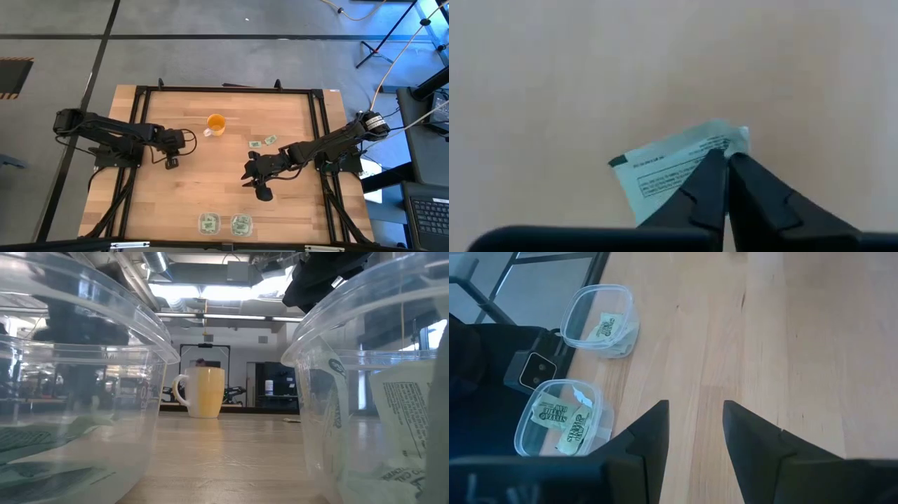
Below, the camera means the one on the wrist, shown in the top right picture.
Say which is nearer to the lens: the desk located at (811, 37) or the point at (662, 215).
point at (662, 215)
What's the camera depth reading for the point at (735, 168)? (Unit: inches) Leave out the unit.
3.4
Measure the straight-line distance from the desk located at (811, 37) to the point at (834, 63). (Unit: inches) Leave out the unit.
0.6
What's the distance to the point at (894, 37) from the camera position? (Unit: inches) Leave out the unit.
5.4
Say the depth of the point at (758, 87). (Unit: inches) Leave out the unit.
5.3
